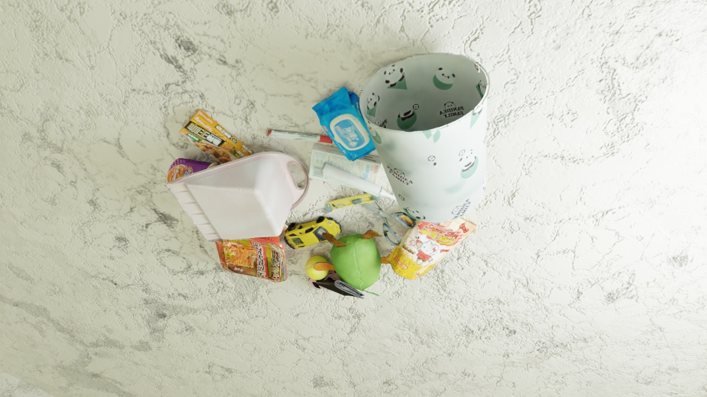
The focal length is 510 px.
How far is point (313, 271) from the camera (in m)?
1.333
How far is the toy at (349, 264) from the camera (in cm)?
129.9
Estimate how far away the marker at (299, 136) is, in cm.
111.0
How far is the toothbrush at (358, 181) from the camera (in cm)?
113.0
